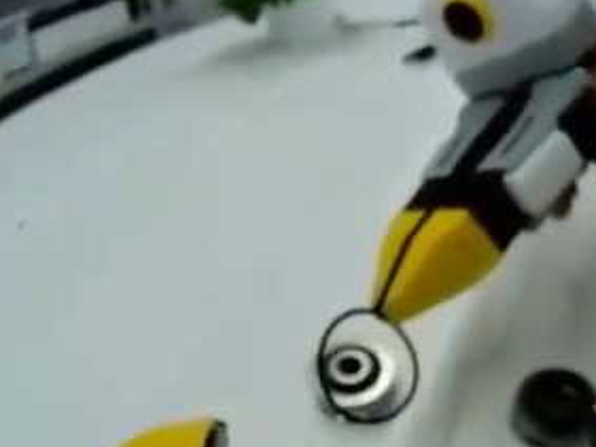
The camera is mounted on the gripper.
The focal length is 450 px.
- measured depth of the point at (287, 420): 21cm
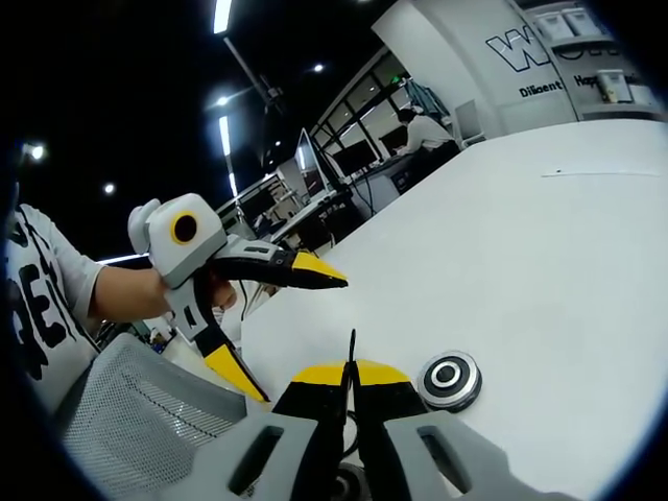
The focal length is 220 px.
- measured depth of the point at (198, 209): 15cm
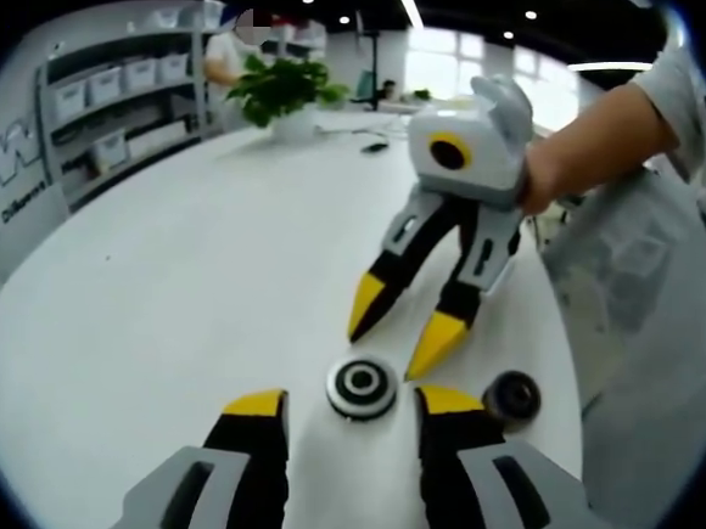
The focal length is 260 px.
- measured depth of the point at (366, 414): 13cm
